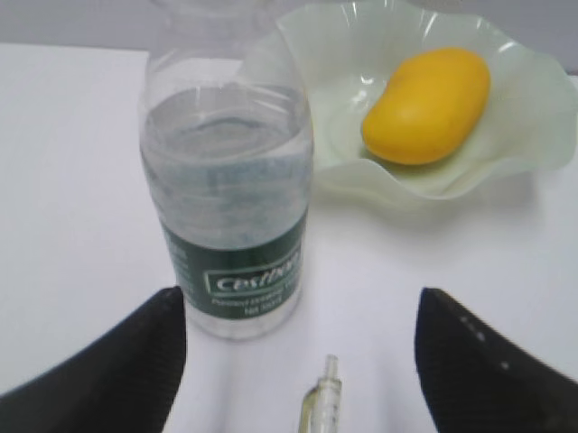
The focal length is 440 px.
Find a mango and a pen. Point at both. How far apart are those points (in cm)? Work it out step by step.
Mango: pixel (425, 106), depth ≈ 26.5 cm
Pen: pixel (318, 407), depth ≈ 18.4 cm
Gap in the image plane ≈ 15.7 cm
Depth gap = 26.5 - 18.4 = 8.1 cm
Total distance = √(gap in the image plane² + depth gap²) = √(15.7² + 8.1²) = 17.7 cm
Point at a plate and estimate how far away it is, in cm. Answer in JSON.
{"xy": [534, 125], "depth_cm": 27.6}
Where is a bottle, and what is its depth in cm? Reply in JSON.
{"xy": [225, 198], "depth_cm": 13.7}
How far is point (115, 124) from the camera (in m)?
0.314
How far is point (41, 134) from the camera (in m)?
0.303
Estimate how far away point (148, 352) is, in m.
0.094
